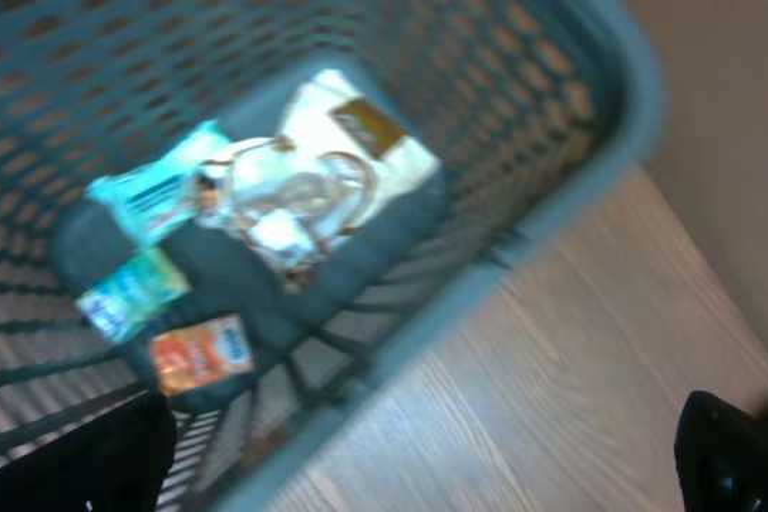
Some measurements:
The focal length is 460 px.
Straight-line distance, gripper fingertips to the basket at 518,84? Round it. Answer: 32 centimetres
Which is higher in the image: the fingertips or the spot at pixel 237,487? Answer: the fingertips
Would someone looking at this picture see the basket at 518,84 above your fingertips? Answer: yes
